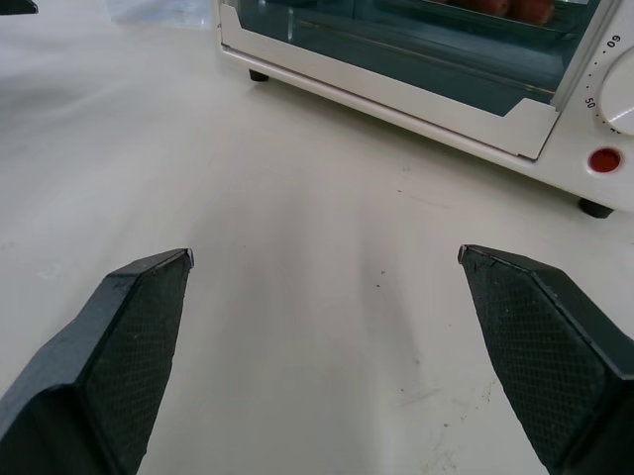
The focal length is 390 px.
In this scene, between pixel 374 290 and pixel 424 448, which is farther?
pixel 374 290

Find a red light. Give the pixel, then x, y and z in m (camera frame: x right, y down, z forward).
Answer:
(603, 159), at (0.146, -0.038, 0.192)

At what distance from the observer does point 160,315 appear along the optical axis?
80 mm

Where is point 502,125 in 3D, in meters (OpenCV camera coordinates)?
(0.107, -0.062, 0.217)

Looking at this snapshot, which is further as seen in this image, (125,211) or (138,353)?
(125,211)

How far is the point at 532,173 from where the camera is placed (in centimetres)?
21.8

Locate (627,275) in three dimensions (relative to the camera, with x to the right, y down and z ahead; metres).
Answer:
(0.150, 0.018, 0.183)

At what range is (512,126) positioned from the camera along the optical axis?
214mm

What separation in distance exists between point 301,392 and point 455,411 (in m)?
0.052

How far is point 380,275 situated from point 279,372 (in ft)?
0.215

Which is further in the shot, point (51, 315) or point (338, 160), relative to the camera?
point (338, 160)

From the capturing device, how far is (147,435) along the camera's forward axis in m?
0.072

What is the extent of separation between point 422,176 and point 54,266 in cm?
20.5

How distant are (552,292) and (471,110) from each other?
18.0 cm

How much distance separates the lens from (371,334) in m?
0.156

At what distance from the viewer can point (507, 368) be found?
0.080 metres

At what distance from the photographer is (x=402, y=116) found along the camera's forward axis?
25.0cm

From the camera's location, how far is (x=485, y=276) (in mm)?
91
